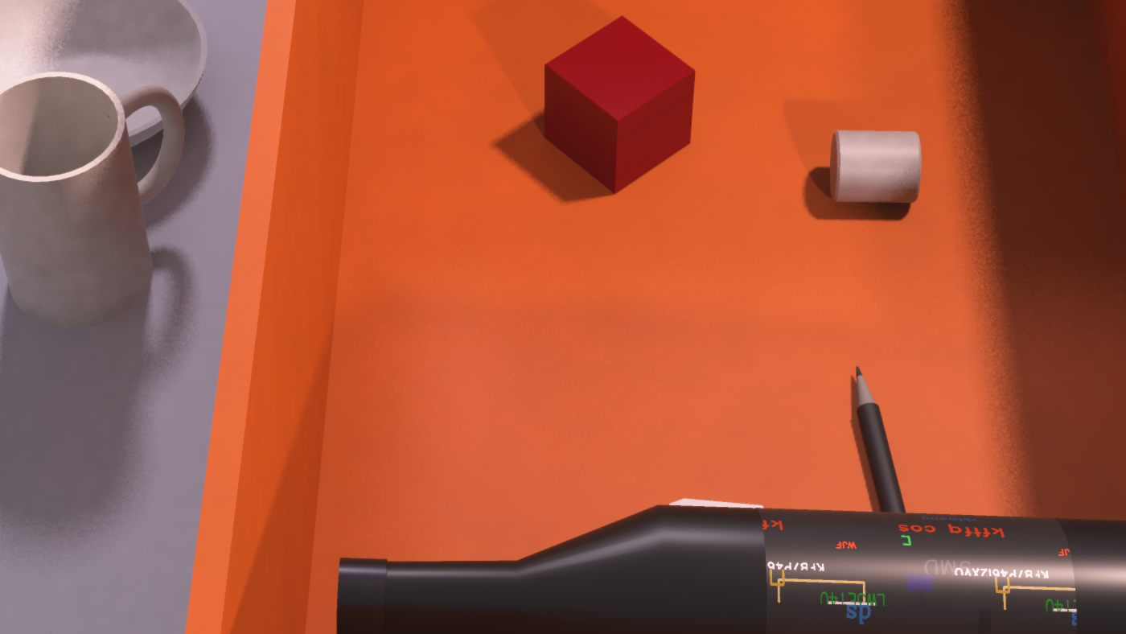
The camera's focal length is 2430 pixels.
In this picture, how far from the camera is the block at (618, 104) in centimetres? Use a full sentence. Along the camera's viewing axis, the block at (618, 104) is 114.4cm out.
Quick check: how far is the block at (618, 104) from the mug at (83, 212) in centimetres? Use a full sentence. distance from the block at (618, 104) to the mug at (83, 212) is roughly 25.5cm
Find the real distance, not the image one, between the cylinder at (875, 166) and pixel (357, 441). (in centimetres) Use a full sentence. The Euclidean distance from the cylinder at (875, 166) to pixel (357, 441) measures 28.0cm.
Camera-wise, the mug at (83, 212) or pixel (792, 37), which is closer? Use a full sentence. Between the mug at (83, 212) and pixel (792, 37), the one closer to the camera is the mug at (83, 212).
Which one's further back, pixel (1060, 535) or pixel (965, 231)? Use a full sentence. Between pixel (965, 231) and pixel (1060, 535), the one that lies farther from the camera is pixel (965, 231).
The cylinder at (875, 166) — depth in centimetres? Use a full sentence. The camera sees the cylinder at (875, 166) at a depth of 115.0cm.
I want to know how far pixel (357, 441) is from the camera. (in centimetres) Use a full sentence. By my estimate, pixel (357, 441) is 108.1cm from the camera.
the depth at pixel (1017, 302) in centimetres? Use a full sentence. The estimated depth of pixel (1017, 302) from the camera is 113.6cm.
